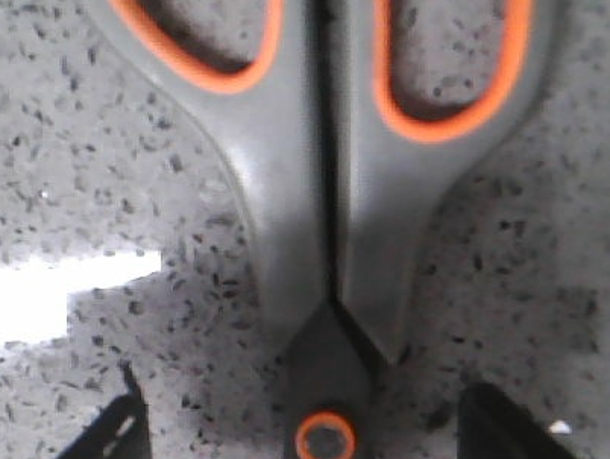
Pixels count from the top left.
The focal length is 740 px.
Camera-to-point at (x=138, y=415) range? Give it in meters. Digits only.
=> 0.108
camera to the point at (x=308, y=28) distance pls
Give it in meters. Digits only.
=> 0.119
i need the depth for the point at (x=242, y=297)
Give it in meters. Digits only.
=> 0.137
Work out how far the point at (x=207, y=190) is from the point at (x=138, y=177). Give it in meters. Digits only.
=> 0.012
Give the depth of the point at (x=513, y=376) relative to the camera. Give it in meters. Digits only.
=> 0.138
